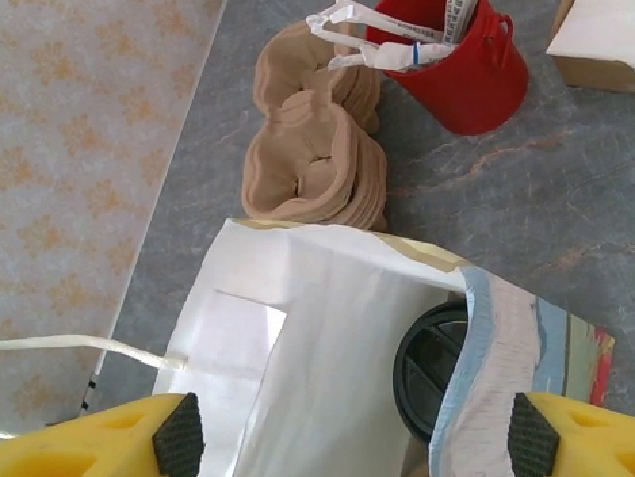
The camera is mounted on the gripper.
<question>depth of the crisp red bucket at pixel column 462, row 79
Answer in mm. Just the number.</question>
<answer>383</answer>
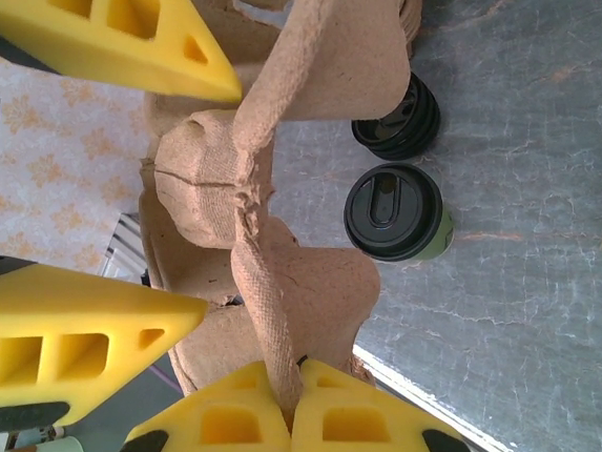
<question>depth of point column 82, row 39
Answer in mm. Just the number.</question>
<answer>82</answer>
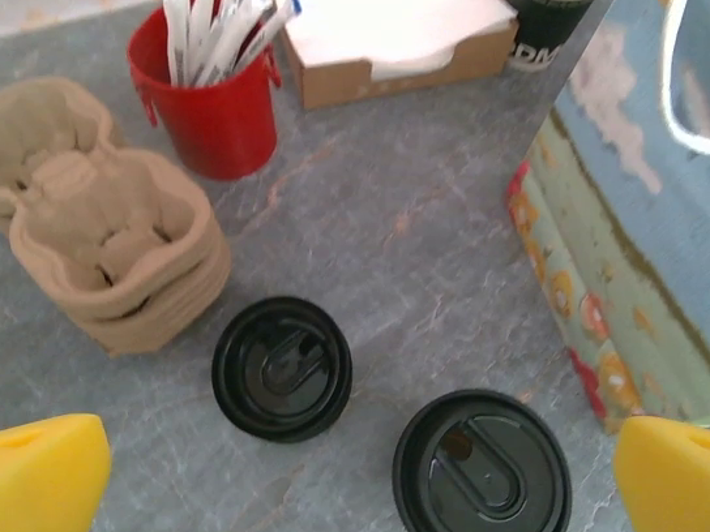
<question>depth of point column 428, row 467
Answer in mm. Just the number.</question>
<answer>246</answer>
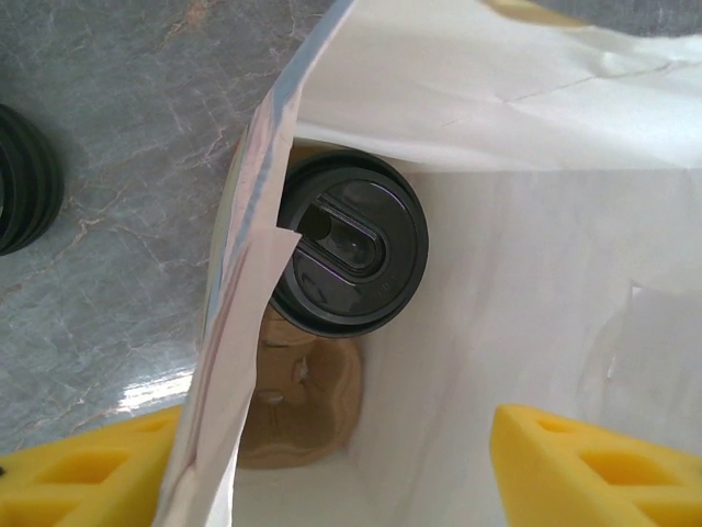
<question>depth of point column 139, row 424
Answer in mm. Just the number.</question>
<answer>79</answer>
